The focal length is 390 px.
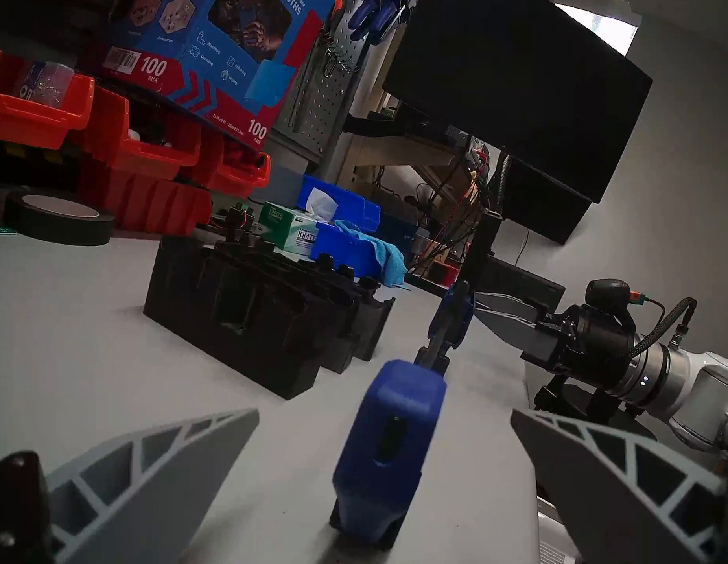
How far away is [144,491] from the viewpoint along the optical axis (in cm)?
6.5

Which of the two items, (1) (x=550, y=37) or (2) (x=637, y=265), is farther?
(2) (x=637, y=265)

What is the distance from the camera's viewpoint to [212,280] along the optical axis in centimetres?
24.3

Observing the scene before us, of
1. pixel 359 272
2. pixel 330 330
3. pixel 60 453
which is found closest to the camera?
pixel 60 453

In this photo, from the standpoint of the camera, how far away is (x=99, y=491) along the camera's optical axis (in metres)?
0.064

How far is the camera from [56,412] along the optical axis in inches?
5.58

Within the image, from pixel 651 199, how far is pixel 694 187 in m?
0.307

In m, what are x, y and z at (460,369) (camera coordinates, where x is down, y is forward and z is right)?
(0.099, 0.426, 0.111)

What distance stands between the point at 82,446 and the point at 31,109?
0.299 m

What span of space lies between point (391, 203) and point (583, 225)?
160.1cm

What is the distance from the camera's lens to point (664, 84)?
7.122ft

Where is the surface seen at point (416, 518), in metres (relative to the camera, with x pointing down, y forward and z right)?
(0.108, 0.162, 0.024)

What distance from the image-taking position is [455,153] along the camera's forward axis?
3.769 ft

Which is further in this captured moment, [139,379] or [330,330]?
[330,330]

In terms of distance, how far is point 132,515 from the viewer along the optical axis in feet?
0.200

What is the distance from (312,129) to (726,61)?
9.929ft

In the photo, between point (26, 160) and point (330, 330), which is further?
point (26, 160)

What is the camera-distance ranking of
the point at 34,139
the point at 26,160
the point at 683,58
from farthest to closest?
the point at 683,58 > the point at 26,160 > the point at 34,139

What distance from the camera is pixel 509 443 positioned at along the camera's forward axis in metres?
0.275

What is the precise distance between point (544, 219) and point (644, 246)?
2.323 feet

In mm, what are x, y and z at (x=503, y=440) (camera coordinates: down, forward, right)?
(123, 279, 108)

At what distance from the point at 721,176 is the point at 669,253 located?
0.638 meters

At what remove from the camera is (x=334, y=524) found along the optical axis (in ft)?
0.460
